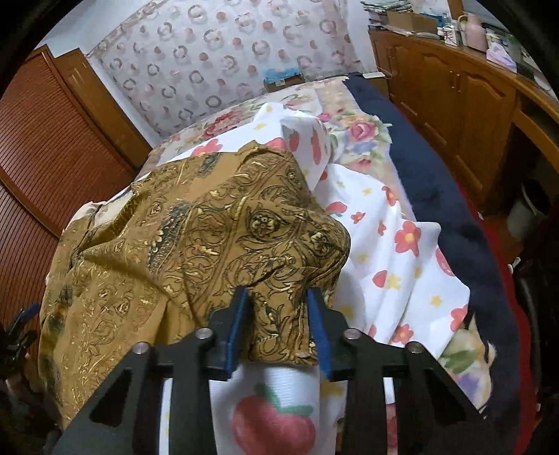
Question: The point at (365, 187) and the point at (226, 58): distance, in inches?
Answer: 72.5 in

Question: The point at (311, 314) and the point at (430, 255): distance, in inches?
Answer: 11.1 in

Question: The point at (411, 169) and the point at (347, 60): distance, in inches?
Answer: 64.8 in

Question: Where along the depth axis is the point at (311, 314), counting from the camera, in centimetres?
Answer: 9.9 cm

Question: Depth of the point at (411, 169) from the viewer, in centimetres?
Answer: 42.2 cm

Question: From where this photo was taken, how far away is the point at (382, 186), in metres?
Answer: 0.386 m

